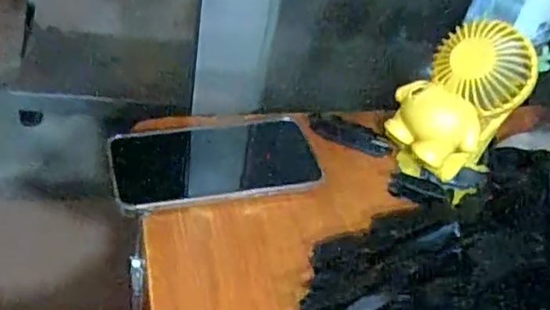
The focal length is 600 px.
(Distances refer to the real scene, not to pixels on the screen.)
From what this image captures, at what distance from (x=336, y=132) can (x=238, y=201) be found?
0.13m

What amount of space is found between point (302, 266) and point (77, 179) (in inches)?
39.83

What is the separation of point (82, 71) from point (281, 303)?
1416mm

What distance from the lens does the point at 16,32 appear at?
1677 millimetres

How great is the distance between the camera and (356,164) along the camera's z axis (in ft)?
1.72

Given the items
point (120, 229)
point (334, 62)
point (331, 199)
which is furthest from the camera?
point (120, 229)

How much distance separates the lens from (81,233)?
1.34m

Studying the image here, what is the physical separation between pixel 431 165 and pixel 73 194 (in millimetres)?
1049

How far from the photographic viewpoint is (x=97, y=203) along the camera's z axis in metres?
1.33

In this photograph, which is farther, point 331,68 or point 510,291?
point 331,68

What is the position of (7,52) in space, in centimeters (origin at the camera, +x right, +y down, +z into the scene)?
(-77.3, -29.6, 165.0)

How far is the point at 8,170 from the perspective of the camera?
1359 mm

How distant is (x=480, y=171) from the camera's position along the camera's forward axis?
53.2 cm

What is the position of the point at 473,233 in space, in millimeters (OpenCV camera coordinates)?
(134, 54, 427)

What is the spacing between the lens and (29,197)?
1336 mm

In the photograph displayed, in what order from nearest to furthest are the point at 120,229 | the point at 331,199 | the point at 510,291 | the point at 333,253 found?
1. the point at 510,291
2. the point at 333,253
3. the point at 331,199
4. the point at 120,229

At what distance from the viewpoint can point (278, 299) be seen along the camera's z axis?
1.365 feet

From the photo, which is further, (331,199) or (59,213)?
(59,213)

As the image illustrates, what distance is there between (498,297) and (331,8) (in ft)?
1.64

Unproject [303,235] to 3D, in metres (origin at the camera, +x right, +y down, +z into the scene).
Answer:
(0.021, 0.060, 0.454)

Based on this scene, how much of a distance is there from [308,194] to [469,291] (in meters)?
0.14

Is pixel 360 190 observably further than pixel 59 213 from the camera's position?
No

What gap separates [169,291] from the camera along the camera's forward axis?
418mm
